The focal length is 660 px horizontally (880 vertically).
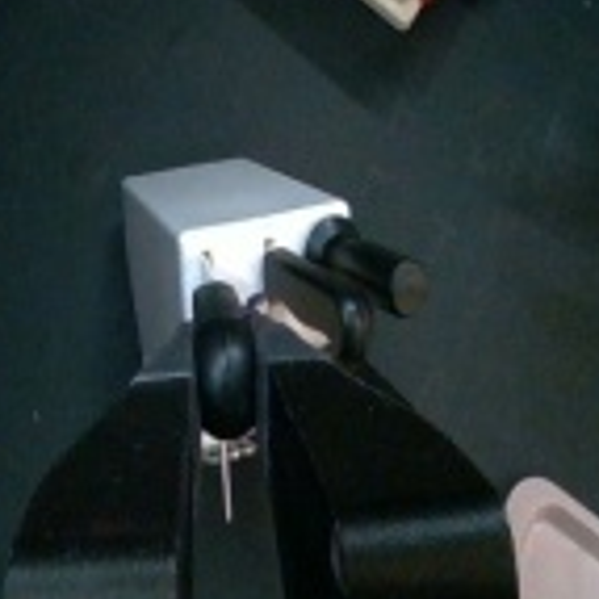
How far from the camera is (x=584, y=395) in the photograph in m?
0.410

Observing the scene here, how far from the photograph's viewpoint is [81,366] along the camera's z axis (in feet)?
1.204

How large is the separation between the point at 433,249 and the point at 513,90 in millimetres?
106

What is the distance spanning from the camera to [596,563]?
0.391 meters

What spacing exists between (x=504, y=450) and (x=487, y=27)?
8.40 inches

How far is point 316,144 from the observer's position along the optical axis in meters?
0.419

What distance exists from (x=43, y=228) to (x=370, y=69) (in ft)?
0.737

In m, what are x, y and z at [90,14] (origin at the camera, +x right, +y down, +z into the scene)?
(-0.139, -0.143, 0.417)

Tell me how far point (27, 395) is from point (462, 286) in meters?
0.261

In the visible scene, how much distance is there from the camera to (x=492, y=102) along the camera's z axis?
0.445 meters

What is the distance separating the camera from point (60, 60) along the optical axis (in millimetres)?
406

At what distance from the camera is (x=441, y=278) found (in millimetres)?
412

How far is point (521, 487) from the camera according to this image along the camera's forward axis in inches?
14.96

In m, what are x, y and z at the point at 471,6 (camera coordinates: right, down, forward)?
(0.117, -0.151, 0.460)

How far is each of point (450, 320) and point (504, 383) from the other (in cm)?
4.0

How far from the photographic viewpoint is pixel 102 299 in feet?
1.237

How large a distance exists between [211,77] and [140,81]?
4.6 cm

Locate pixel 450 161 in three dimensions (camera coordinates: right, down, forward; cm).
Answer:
(9.5, -6.7, 43.1)
